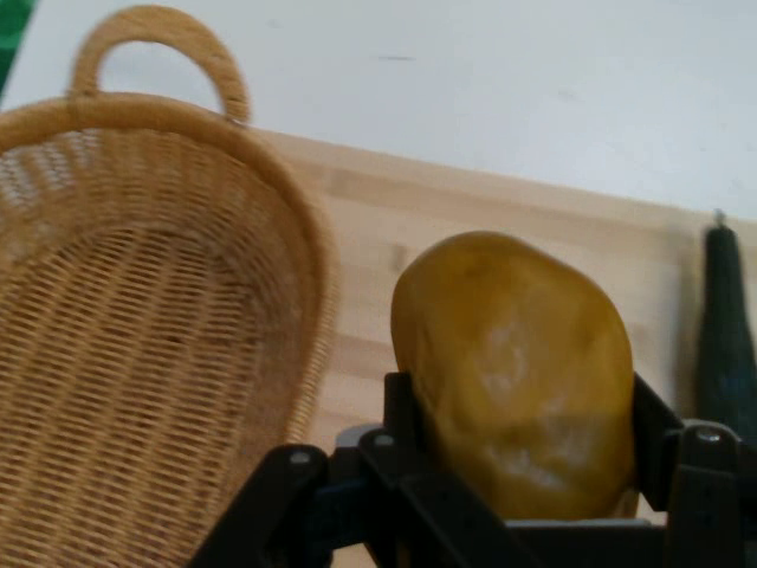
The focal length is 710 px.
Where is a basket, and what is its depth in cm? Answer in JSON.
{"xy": [169, 259], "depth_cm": 44.3}
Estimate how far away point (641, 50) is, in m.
0.562
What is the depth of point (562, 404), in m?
0.152
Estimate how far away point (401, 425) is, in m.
0.149
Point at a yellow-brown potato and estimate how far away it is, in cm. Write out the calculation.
Location: (513, 348)
Edge pixels: (413, 378), (631, 373)
Span in pixels = sqrt((631 - 413)^2 + (378 - 373)^2) = 218 px
Real span: about 5.0 cm
Distance = focal length * real span / span in pixels = 710 * 5.0 / 218 = 16.3 cm
